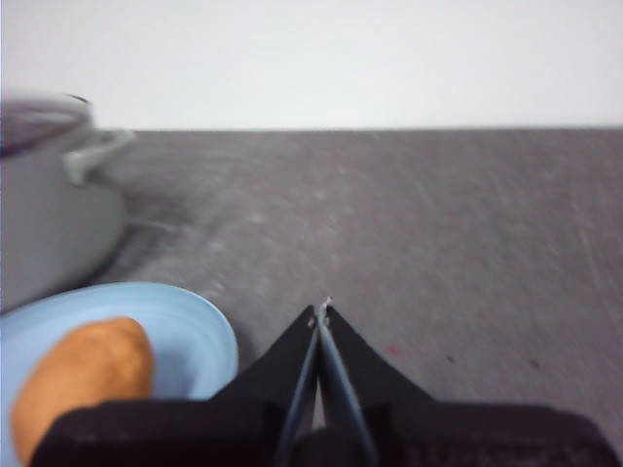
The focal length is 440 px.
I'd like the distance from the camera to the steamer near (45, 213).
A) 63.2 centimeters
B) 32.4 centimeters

B) 32.4 centimeters

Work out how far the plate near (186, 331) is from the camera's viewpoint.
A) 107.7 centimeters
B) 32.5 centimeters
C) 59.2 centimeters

B) 32.5 centimeters

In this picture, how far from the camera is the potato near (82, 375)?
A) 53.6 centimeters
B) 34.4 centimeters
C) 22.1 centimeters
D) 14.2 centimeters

C) 22.1 centimeters

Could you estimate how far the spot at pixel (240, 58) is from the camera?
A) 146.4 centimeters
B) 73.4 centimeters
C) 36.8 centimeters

B) 73.4 centimeters

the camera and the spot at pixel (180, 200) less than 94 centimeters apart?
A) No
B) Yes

B) Yes

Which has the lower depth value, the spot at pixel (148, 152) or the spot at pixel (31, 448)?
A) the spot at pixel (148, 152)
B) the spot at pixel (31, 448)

B) the spot at pixel (31, 448)

